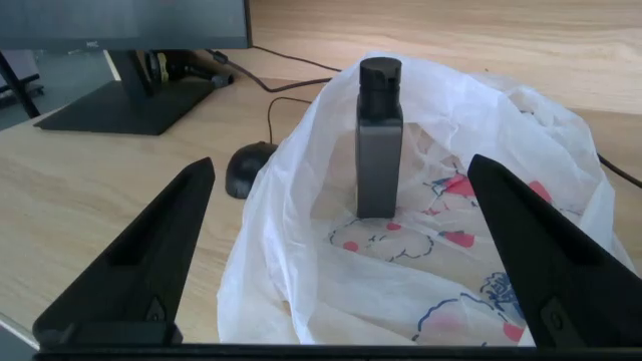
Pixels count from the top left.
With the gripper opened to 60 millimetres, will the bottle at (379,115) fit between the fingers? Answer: yes
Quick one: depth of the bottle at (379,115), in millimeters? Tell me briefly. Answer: Looks like 256 millimetres.
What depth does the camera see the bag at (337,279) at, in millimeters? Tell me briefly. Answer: 249 millimetres from the camera.
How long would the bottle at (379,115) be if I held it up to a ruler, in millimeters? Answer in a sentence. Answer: I'd guess 136 millimetres.
